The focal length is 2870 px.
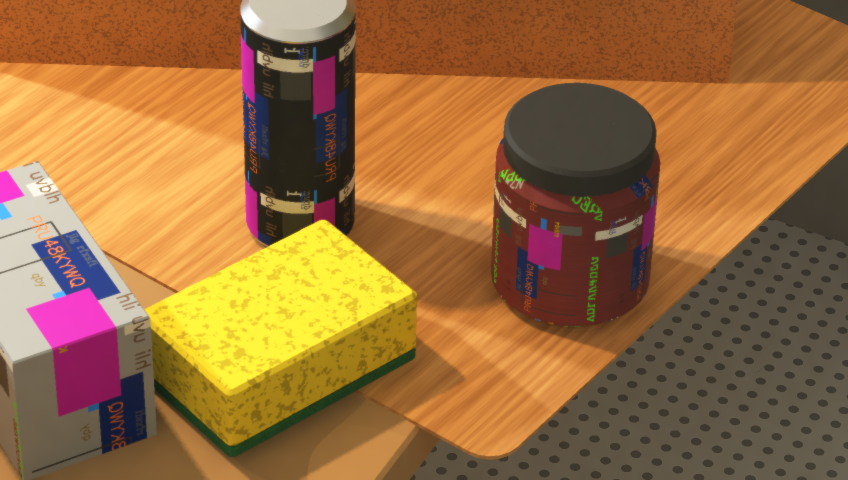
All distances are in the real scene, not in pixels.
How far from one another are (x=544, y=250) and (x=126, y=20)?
29.1 centimetres

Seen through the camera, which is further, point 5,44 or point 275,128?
point 5,44

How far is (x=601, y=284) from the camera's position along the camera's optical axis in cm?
132.7

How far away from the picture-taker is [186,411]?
4.241 feet

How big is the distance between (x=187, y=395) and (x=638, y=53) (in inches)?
13.39

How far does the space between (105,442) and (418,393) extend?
0.476ft

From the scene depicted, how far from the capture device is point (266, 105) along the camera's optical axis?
4.354 ft

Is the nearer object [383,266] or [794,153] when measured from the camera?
[383,266]

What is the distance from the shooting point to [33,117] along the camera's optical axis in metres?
1.464

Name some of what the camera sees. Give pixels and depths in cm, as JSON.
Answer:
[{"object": "sponge", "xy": [280, 336], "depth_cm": 128.0}]

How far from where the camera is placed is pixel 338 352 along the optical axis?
1.287m

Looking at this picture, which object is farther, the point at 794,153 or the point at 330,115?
the point at 794,153

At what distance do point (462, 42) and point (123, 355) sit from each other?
31.8 cm

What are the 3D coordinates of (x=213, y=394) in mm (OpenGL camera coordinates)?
(-93, -68, -1263)

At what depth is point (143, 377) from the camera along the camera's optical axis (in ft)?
4.148

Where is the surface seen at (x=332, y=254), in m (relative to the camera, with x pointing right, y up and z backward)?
(-0.042, -0.007, -1.324)

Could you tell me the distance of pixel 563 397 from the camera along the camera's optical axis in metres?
1.312

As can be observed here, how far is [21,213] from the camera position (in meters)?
1.296
